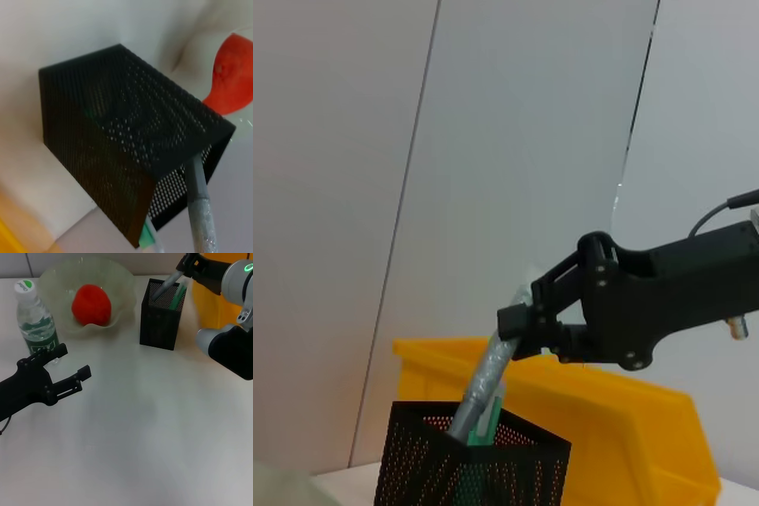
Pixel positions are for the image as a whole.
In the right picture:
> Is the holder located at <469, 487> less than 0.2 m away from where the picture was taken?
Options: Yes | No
No
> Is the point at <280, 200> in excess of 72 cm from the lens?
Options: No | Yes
No
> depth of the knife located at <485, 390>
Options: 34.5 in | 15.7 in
15.7 in
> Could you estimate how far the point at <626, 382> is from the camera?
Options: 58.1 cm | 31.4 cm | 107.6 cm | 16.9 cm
58.1 cm
